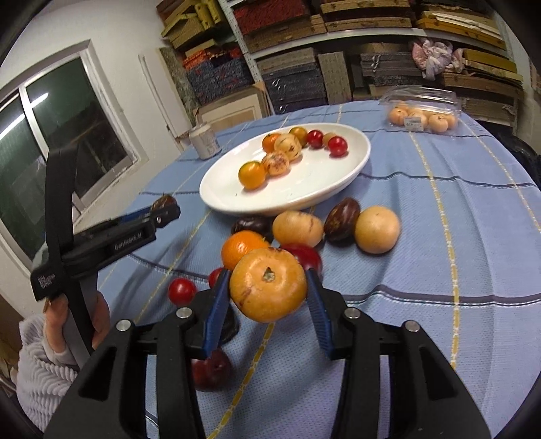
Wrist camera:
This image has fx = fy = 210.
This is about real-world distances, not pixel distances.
Find the distance between the point at <288, 49> and the point at <103, 124>. Round it. -> 136 cm or so.
Would you say the point at <288, 49> or the point at <262, 68> is farther from the camera? -> That would be the point at <262, 68>.
What's the camera depth reading for the point at <330, 389>? Round it. -> About 9 cm from the camera.
Let me know the depth of the point at <230, 324>. Round it. -> 15 cm or so.
what depth is the point at <103, 124> at
Round it. -> Approximately 100 cm.
